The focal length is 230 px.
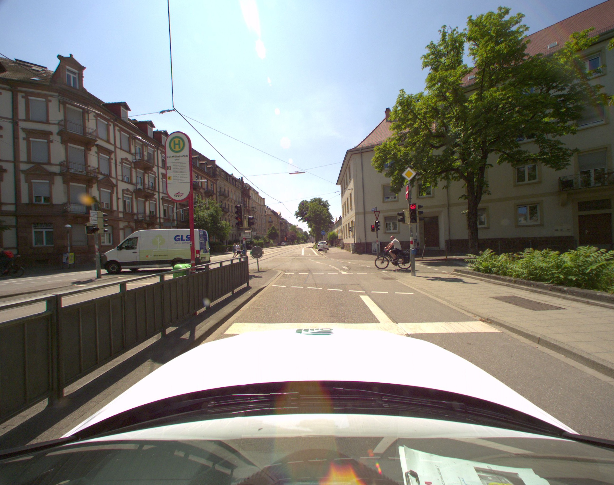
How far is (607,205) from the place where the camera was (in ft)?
47.8

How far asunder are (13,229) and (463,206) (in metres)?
38.2

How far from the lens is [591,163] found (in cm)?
1489

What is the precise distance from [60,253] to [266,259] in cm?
1857

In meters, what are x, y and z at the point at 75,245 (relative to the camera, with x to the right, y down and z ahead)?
(-22.22, 0.40, 21.68)

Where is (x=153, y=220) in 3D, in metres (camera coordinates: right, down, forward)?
(-20.47, -2.60, 29.88)

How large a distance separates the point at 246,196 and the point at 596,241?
71.4 meters

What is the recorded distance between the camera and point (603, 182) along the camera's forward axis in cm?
1401

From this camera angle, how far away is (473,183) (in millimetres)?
18855

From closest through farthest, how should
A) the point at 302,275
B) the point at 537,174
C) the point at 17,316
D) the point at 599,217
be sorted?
the point at 17,316, the point at 302,275, the point at 599,217, the point at 537,174

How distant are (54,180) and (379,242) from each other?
30166 millimetres

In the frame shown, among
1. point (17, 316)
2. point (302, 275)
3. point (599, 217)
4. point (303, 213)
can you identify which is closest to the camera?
point (17, 316)

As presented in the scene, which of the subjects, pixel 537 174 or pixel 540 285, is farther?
pixel 537 174

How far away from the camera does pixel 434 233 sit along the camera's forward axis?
21.0 metres

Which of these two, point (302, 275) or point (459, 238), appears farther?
point (459, 238)

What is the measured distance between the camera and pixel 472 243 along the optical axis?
15968 millimetres

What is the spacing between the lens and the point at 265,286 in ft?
26.3

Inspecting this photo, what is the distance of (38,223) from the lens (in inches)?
796

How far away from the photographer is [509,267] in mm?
7177

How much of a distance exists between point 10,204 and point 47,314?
958 inches

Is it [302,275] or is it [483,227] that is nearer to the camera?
[302,275]

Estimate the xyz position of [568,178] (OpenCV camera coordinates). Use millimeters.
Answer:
(17242, -4164, 15412)

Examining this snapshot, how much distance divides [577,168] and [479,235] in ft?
22.3
